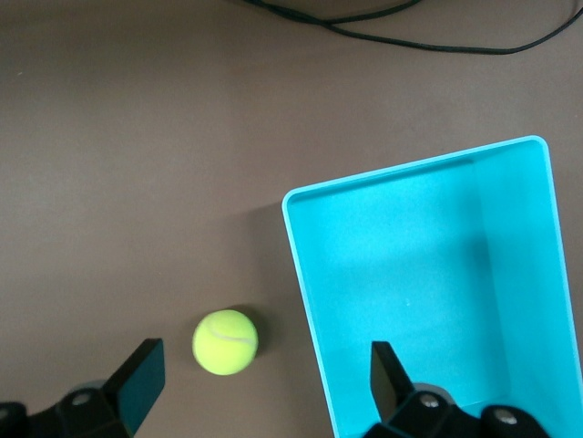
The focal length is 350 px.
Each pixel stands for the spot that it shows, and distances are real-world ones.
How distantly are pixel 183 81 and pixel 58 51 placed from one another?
5.30 inches

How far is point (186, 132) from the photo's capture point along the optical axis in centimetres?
38.8

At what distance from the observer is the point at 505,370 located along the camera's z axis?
43.1cm

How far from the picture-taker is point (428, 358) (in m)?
0.43

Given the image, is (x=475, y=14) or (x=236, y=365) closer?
(x=236, y=365)

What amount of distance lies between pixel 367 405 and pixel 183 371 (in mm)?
225

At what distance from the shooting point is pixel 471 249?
416mm

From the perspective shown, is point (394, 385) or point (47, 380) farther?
point (47, 380)

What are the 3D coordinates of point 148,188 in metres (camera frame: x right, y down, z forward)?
(-0.162, -0.035, 0.390)

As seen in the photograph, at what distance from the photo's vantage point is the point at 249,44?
385 millimetres

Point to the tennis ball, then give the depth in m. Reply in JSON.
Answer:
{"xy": [224, 343], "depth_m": 0.363}

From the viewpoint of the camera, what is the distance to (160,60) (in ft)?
1.25

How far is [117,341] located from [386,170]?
350mm

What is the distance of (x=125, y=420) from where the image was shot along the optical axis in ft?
0.38

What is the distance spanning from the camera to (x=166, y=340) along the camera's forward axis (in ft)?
1.33

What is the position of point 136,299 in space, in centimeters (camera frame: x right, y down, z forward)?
(-17.9, 9.0, 39.9)

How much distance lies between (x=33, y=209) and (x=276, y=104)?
0.29m

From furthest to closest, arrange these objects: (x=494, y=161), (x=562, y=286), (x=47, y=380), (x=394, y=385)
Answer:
(x=47, y=380) > (x=494, y=161) > (x=562, y=286) > (x=394, y=385)
